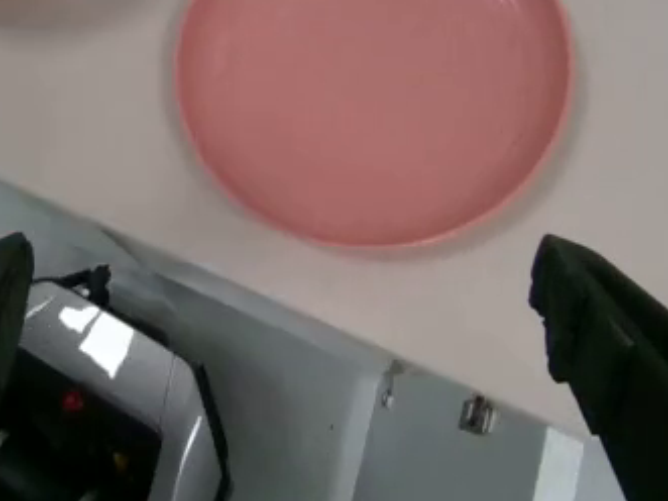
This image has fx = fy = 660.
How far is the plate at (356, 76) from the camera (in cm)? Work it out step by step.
True size ≈ 17.7 cm
Endpoints: (174, 76), (570, 76)
Size in the image = 570 - 174 = 396 px
Depth = focal length · true size / size in the image = 660 · 17.7 / 396 = 29.5 cm
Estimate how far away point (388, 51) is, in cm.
30.5
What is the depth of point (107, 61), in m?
0.318
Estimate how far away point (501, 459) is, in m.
0.322
